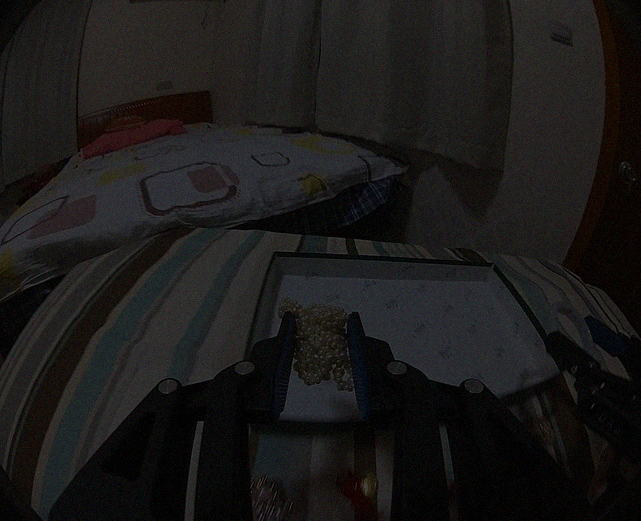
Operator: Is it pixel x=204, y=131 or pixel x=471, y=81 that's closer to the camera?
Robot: pixel x=471, y=81
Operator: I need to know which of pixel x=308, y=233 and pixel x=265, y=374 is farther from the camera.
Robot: pixel x=308, y=233
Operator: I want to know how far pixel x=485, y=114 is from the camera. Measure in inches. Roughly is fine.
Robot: 22
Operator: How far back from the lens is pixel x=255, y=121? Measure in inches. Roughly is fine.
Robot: 55
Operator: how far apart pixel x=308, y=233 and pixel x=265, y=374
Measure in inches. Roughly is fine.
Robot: 29
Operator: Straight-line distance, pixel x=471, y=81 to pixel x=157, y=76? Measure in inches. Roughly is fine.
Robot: 101
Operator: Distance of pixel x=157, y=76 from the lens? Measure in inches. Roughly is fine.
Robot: 61
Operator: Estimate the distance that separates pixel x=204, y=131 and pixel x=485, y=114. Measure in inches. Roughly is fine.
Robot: 69
